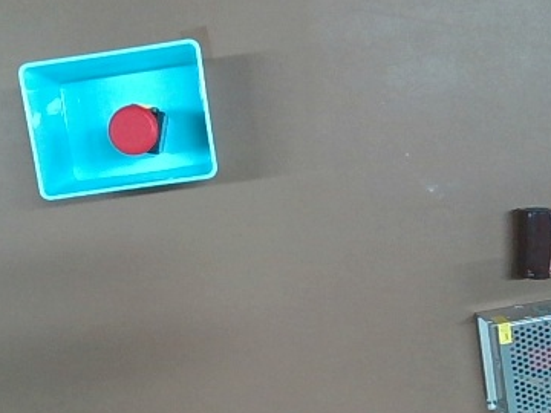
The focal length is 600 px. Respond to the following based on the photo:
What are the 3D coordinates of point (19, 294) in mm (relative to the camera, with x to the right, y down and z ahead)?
(-242, 83, 542)

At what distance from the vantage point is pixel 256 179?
540 mm

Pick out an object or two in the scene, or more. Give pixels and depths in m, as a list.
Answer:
- button [133,129]: 0.452 m
- box [124,182]: 0.499 m

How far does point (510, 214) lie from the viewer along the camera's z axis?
0.553m

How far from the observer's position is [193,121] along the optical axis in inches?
20.99

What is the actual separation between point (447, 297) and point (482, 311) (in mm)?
36

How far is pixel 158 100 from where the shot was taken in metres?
0.529

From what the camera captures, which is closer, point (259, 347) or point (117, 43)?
point (117, 43)

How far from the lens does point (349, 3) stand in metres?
0.526

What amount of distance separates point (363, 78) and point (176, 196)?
19.7 cm

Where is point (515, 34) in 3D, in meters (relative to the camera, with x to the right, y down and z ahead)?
(0.208, -0.150, 0.535)

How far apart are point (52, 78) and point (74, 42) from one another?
1.95 inches

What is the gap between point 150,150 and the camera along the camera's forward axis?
19.14 inches

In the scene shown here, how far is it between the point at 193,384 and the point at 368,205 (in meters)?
0.236

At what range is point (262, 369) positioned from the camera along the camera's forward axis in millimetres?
560

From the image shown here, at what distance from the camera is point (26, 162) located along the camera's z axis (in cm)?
52.9

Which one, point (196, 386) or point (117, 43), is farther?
point (196, 386)
